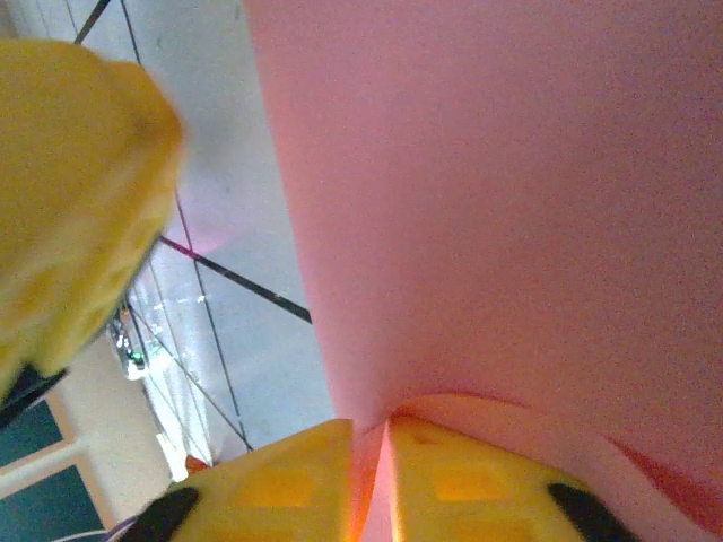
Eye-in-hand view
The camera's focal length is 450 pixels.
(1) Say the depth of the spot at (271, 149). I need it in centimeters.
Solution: I'd say 10.4 cm.
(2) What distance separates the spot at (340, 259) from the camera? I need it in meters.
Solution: Roughly 0.095 m.
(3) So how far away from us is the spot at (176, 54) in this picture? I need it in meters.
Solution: Roughly 0.130 m from the viewpoint.
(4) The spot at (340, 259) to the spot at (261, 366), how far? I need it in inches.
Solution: About 3.3 in.
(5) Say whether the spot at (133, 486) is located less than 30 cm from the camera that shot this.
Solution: Nope
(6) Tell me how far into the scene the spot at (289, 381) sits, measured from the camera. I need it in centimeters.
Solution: About 14.5 cm.
